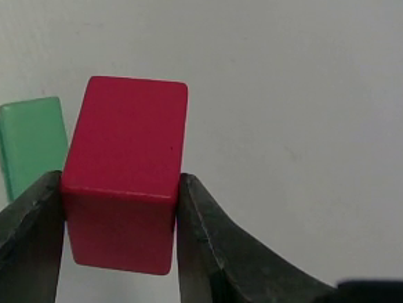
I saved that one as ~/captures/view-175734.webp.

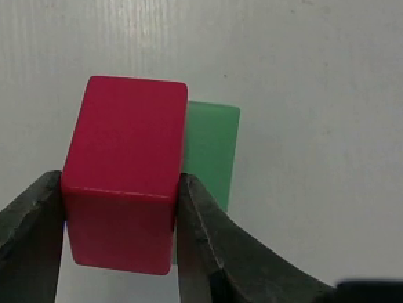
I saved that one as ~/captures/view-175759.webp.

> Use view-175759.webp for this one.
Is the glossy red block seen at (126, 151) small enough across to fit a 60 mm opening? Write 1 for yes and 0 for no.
1
